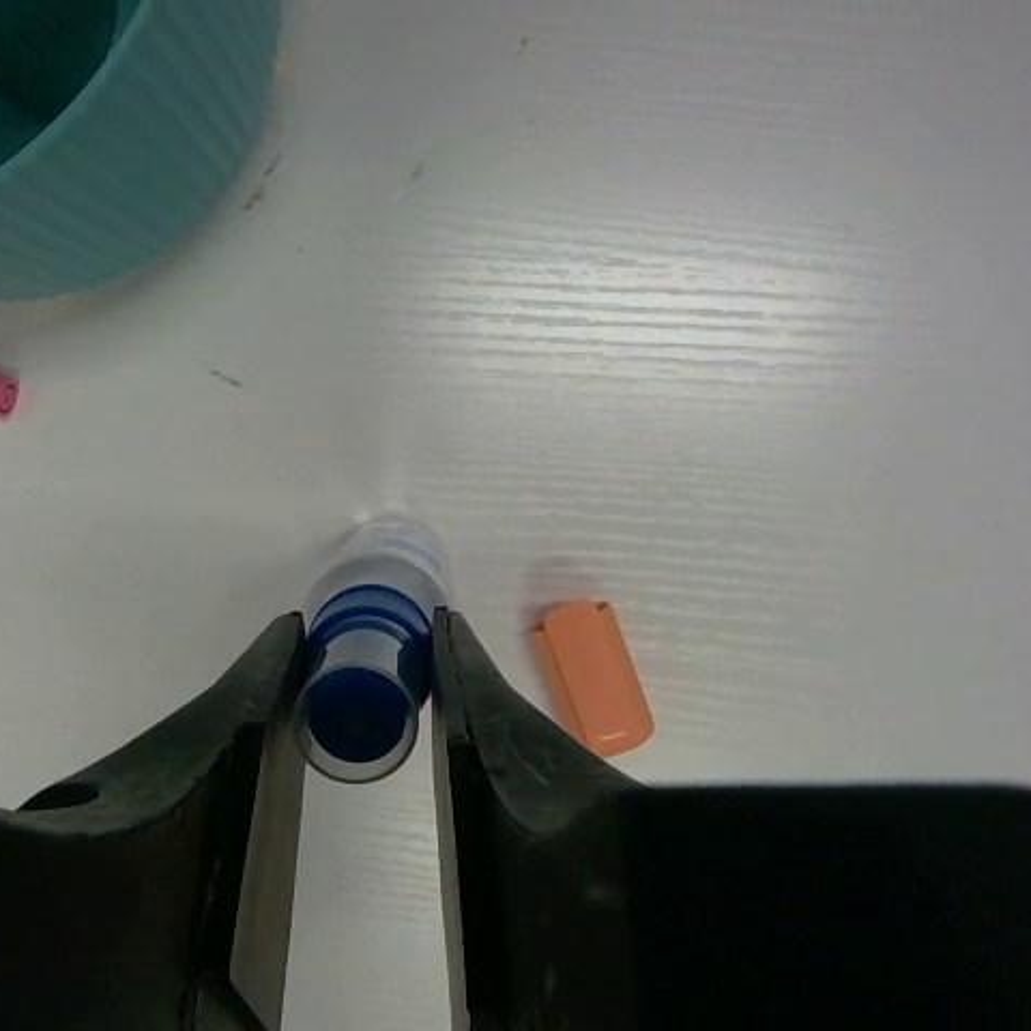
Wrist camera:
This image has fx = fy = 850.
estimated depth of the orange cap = 22.4 cm
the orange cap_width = 2.2 cm
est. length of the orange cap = 4.2 cm
